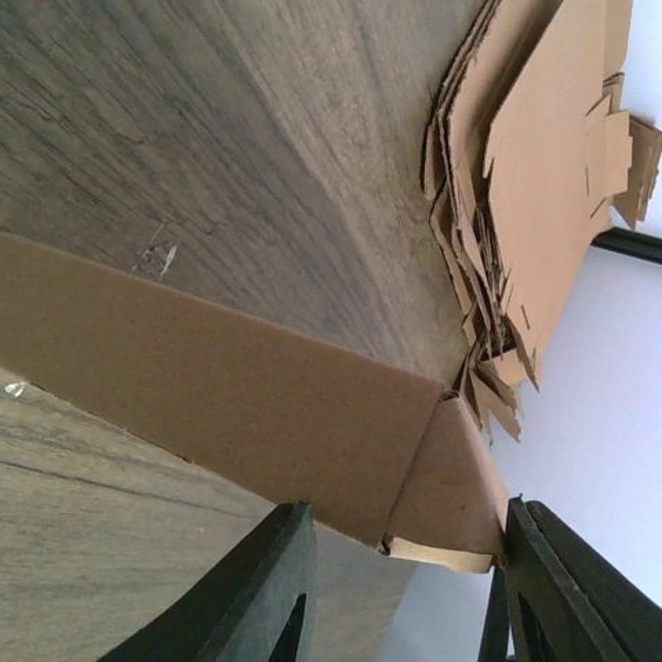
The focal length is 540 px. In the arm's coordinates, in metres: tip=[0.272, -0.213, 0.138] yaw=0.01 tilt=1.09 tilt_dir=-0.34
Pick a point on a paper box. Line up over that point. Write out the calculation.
Paper box: at (301, 419)
Going straight down, the gripper lands at: (410, 532)
Offset right in the image ≈ 0.006 m (as if seen from straight overhead; perspective puts the point's pixel left of the landing spot)
Offset up in the image ≈ 0.009 m
Image right, in the arm's axes = (cos(yaw), sin(yaw)) = (cos(0.01), sin(0.01)) = (1.000, 0.010)
Image up, in the arm's axes = (-sin(yaw), cos(yaw)) = (-0.010, 1.000)
Move = offset right · image right + offset up · image up = 0.006 · (1.000, 0.010) + 0.009 · (-0.010, 1.000) = (0.006, 0.009) m
New position = tip + move = (0.272, -0.213) + (0.006, 0.009) = (0.278, -0.204) m
Distance to move = √(0.006² + 0.009²) = 0.011 m
Lined up to begin with (within 0.02 m)? 0.011 < 0.02, so yes
